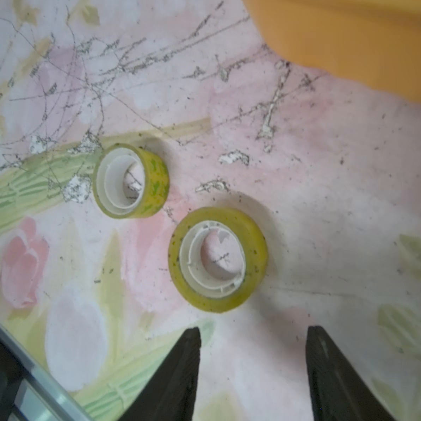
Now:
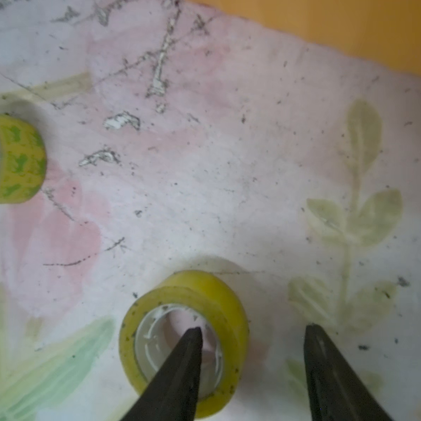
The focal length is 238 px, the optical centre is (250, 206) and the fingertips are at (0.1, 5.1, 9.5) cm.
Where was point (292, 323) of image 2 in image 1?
[379, 345]
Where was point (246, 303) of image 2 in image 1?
[336, 322]
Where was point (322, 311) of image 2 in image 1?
[411, 338]
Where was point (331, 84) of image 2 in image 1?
out of view
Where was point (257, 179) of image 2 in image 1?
[352, 213]
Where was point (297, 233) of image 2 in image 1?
[389, 264]
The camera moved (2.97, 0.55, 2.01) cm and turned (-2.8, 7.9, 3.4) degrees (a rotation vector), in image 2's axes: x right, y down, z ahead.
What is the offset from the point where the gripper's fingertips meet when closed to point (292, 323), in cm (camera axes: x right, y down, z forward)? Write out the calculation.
Match in image 1: (379, 345)
Lens distortion: small
Corrected for the turn = (379, 345) rotated by (2.8, -7.9, -3.4) degrees = (344, 316)
Disparity in x = 344 - 292 = 52 px
Pixels from centre = 344 - 250 = 94 px
Depth = (focal length * move right - pixels from centre * move ahead) / disparity = (238 * 2.97 - 94 * 2.01) / 52 = (706.86 - 188.94) / 52 = 517.92 / 52 = 10.0 cm
Right of the camera ≈ 1.8 cm
Down from the camera ≈ 4.6 cm
Offset = (right, down, depth) - fingertips = (1.8, 4.6, 10.0) - (0.1, 5.1, 9.5) = (1.7, -0.5, 0.5) cm
Would closing now pinch that exact spot? maybe
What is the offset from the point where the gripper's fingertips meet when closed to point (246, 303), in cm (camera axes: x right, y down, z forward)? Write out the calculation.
Match in image 1: (336, 322)
Lens distortion: small
Corrected for the turn = (336, 322) rotated by (2.8, -7.9, -3.4) degrees = (305, 300)
Disparity in x = 305 - 246 = 59 px
Pixels from centre = 305 - 250 = 55 px
Depth = (focal length * move right - pixels from centre * move ahead) / disparity = (238 * 2.97 - 55 * 2.01) / 59 = (706.86 - 110.55) / 59 = 596.31 / 59 = 10.1 cm
Right of the camera ≈ -0.1 cm
Down from the camera ≈ 3.9 cm
Offset = (right, down, depth) - fingertips = (-0.1, 3.9, 10.1) - (0.1, 5.1, 9.5) = (-0.2, -1.2, 0.6) cm
Would closing now pinch that exact spot? maybe
